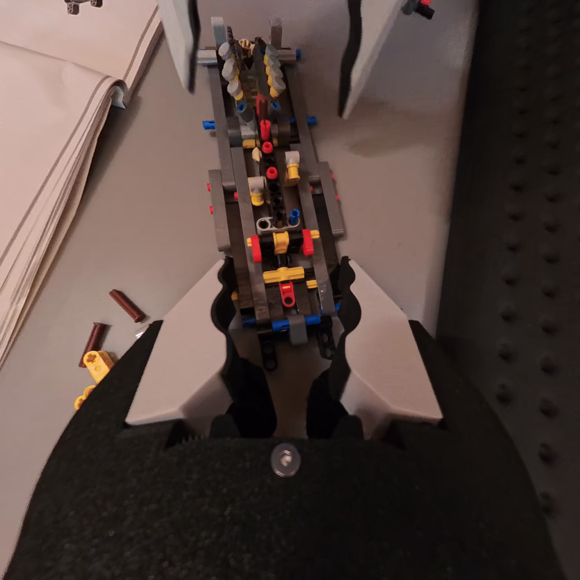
**Question:** Along the viewing direction, how far away is the lego chassis at (276, 200)?
1) 76 mm
2) 129 mm
3) 45 mm
**Answer:** 2) 129 mm

**Question:** Work out how far the surface at (150, 228) is from the camera's viewpoint.
1) 101 mm
2) 152 mm
**Answer:** 2) 152 mm

**Question:** Is the separation between the light grey table at (156, 204) and the camera under 100 mm?
1) No
2) Yes
**Answer:** 1) No

**Question:** I'm checking: the booklet at (47, 125) further than 60 mm from the camera?
1) Yes
2) No
**Answer:** 1) Yes

**Question:** Depth-wise, how much farther is the surface at (440, 41) than the yellow connector at (97, 361)?
1) 22 mm
2) 42 mm
3) 160 mm
4) 82 mm
**Answer:** 4) 82 mm

**Question:** How far does the camera sit from the surface at (296, 53)?
1) 181 mm
2) 107 mm
**Answer:** 1) 181 mm

**Question:** Where along the depth axis is the surface at (274, 208), counting from the camera?
1) 65 mm
2) 33 mm
3) 17 mm
4) 127 mm
**Answer:** 4) 127 mm

**Question:** camera to the surface at (7, 120) distance pls
1) 102 mm
2) 70 mm
3) 49 mm
4) 147 mm
**Answer:** 4) 147 mm

